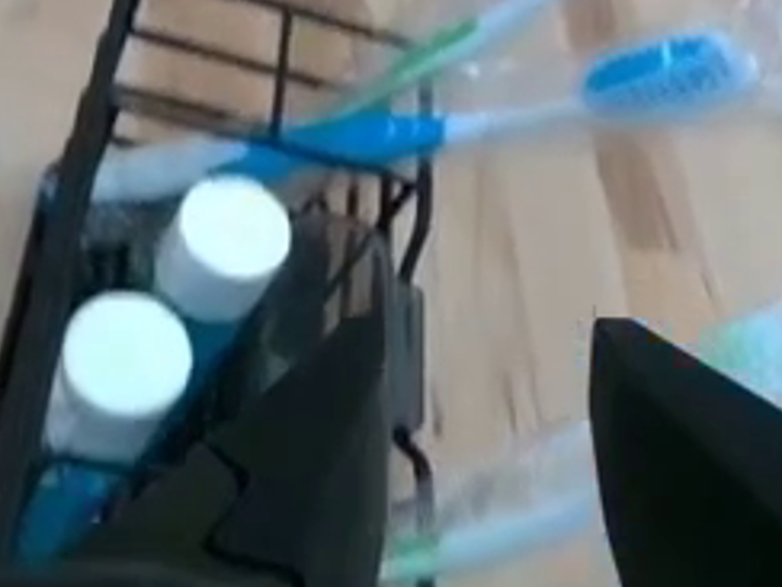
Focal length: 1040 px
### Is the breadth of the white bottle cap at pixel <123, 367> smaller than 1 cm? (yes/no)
No.

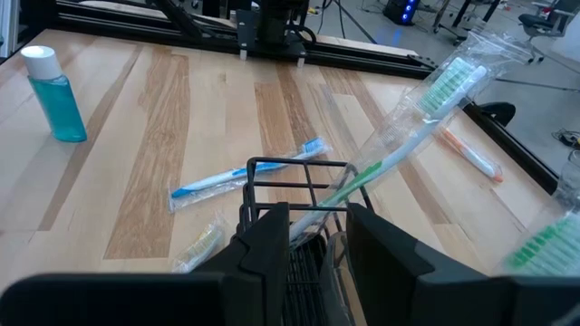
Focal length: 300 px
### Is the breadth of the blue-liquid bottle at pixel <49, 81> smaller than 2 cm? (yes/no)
No.

